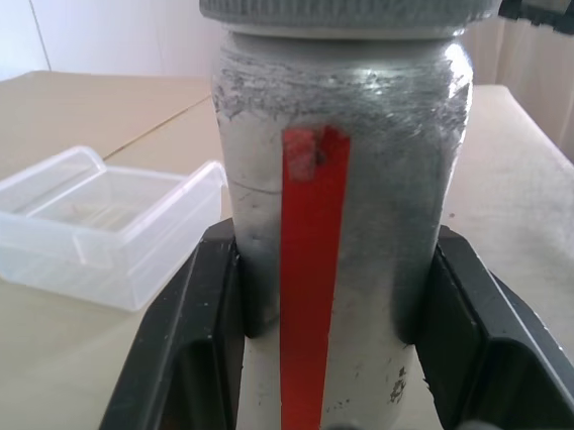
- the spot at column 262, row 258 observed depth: 73mm
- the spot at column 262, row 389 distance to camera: 94mm
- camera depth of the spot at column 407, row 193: 62mm
